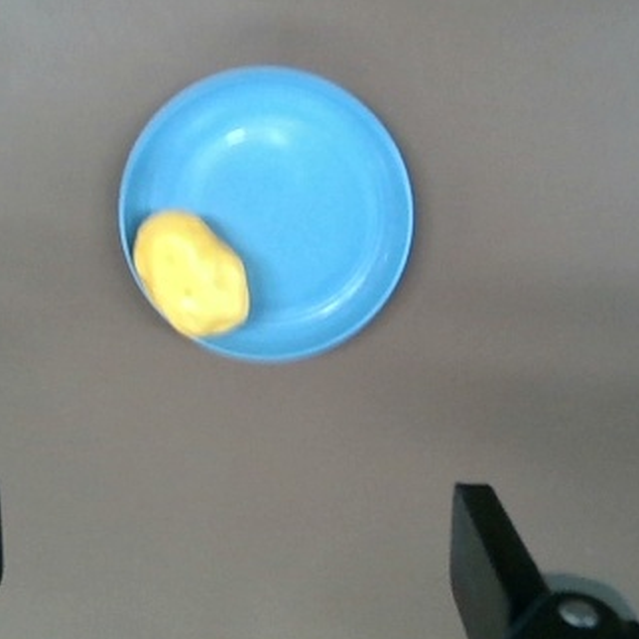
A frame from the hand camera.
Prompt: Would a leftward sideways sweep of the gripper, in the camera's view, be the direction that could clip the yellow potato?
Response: Yes.

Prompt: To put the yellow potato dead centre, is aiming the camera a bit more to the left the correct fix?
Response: Yes.

